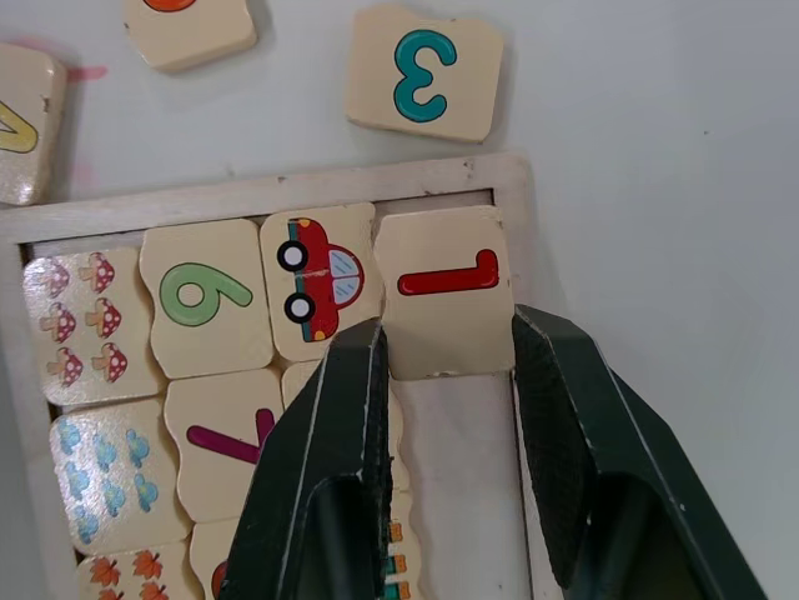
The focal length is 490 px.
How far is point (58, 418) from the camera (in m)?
0.115
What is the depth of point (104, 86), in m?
0.111
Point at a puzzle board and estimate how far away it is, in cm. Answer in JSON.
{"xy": [456, 413], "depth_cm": 11.9}
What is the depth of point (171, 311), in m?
0.113
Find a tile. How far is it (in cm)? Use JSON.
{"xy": [201, 268], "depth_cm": 11.2}
